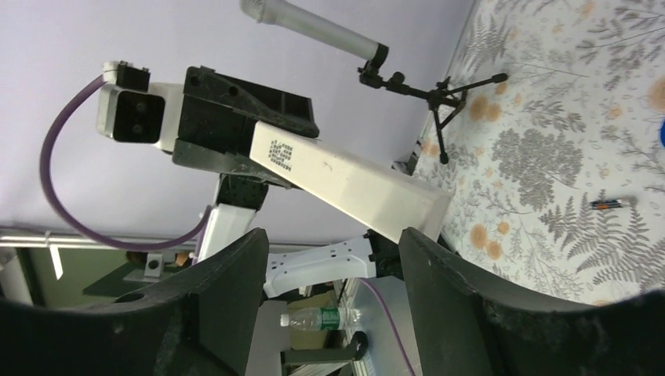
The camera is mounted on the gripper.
The battery at <608, 204> lies roughly 36.3 centimetres from the fingertips.
